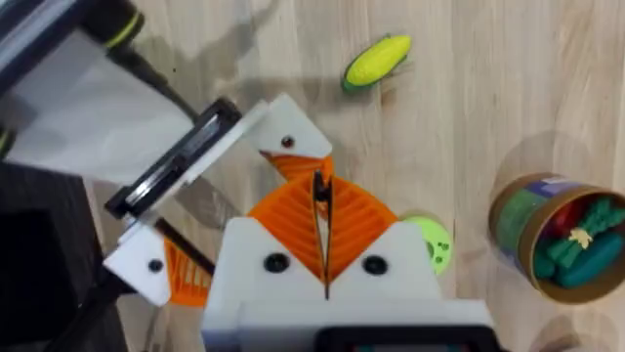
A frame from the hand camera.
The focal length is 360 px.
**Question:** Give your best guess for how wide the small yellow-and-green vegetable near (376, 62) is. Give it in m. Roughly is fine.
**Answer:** I'd put it at 0.03 m.

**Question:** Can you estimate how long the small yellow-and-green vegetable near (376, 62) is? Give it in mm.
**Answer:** I'd say 90 mm.

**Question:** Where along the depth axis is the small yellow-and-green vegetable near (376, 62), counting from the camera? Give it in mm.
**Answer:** Somewhere near 392 mm.

